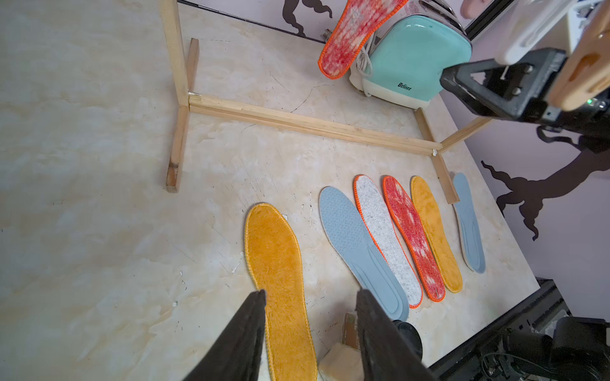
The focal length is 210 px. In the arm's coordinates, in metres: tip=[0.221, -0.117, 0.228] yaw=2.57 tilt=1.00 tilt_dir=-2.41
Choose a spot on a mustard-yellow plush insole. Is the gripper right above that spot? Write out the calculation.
Mustard-yellow plush insole: at (272, 245)
Spot straight below the gripper: (242, 302)
Gap right in the picture: about 0.031 m
Gap up in the picture: about 0.070 m
Picture right, in the arm's axes = (cos(yaw), sin(yaw)) = (cos(2.57), sin(2.57)) = (-0.841, 0.541)
Picture up, in the arm's axes = (-sin(yaw), cos(yaw)) = (-0.541, -0.841)
Move = gap right * picture right + gap up * picture up = 0.031 * (-0.841, 0.541) + 0.070 * (-0.541, -0.841) = (-0.064, -0.042) m
Target = tip + move = (0.221, -0.117) + (-0.064, -0.042) = (0.157, -0.159) m
Distance to move = sqrt((-0.064)^2 + (-0.042)^2) = 0.077 m
Lined up (within 0.02 m)? 0.077 >= 0.02, so no
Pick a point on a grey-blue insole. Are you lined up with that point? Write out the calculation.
Grey-blue insole: at (344, 226)
Spot straight below the gripper: (242, 302)
Gap right in the picture: about 0.160 m
Gap up in the picture: about 0.111 m
Picture right, in the arm's axes = (cos(yaw), sin(yaw)) = (cos(2.57), sin(2.57)) = (-0.841, 0.541)
Picture up, in the arm's axes = (-sin(yaw), cos(yaw)) = (-0.541, -0.841)
Move = gap right * picture right + gap up * picture up = 0.160 * (-0.841, 0.541) + 0.111 * (-0.541, -0.841) = (-0.195, -0.007) m
Target = tip + move = (0.221, -0.117) + (-0.195, -0.007) = (0.026, -0.124) m
Distance to move = sqrt((-0.195)^2 + (-0.007)^2) = 0.195 m
Lined up (within 0.02 m)? 0.195 >= 0.02, so no
